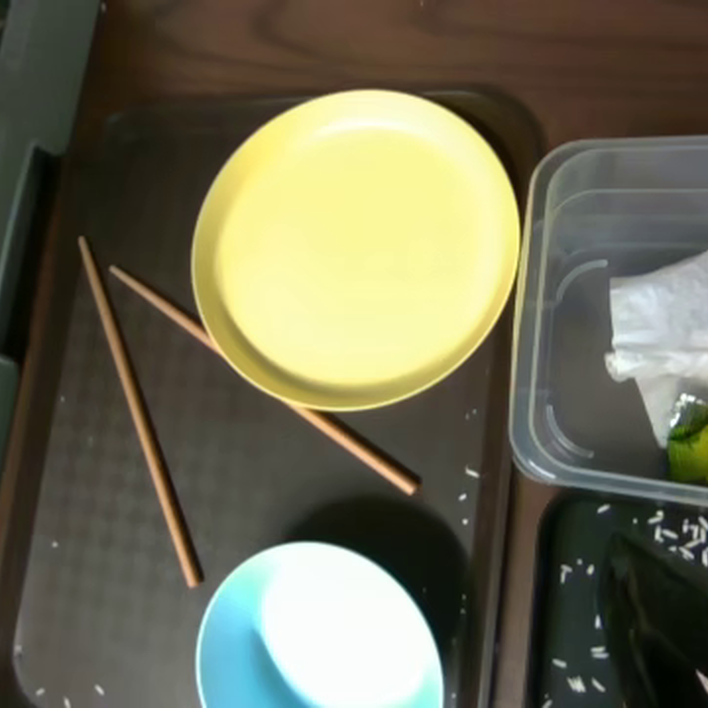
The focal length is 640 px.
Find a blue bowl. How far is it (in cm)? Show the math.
Pixel: (313, 636)
Endpoints: (201, 625), (427, 625)
Apparent size = 427 − 201 = 226 px
Real size ≈ 11.2 cm
Distance = focal length × real size / apparent size = 640 × 11.2 / 226 = 31.7 cm
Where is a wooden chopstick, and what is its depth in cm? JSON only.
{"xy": [323, 423], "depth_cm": 35.9}
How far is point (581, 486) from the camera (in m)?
0.307
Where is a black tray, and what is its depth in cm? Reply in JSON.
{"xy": [95, 632], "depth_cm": 38.7}
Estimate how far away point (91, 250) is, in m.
0.433
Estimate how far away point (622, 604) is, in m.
0.089
